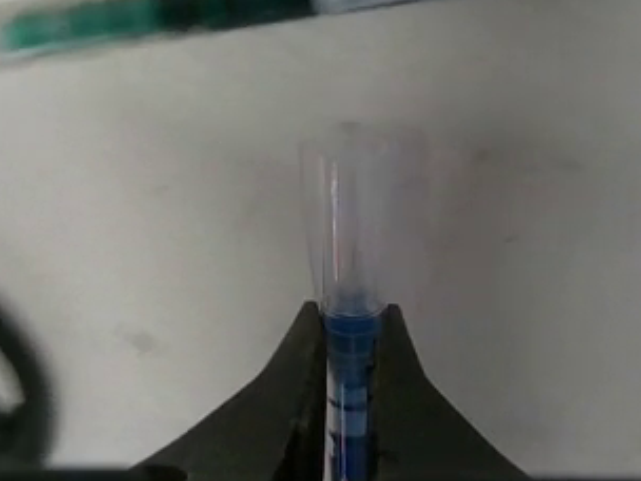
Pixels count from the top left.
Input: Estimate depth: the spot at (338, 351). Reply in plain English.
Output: The spot at (338, 351) sits about 12.1 centimetres away.
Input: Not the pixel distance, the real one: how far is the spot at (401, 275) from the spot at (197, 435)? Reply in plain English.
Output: 7.8 centimetres
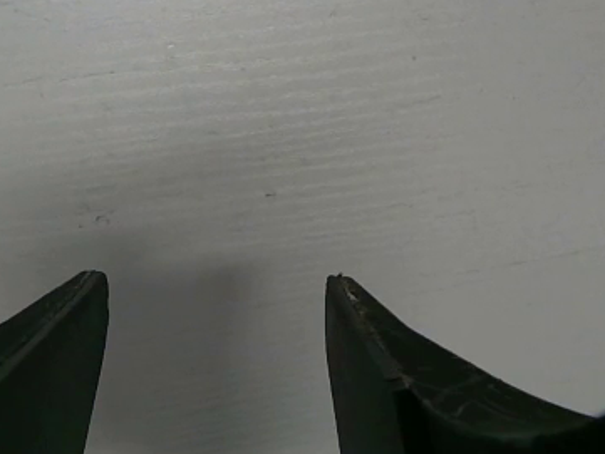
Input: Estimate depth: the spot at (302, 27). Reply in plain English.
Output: The spot at (302, 27) sits about 19.9 centimetres away.
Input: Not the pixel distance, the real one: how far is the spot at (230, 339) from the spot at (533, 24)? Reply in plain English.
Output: 14.1 centimetres
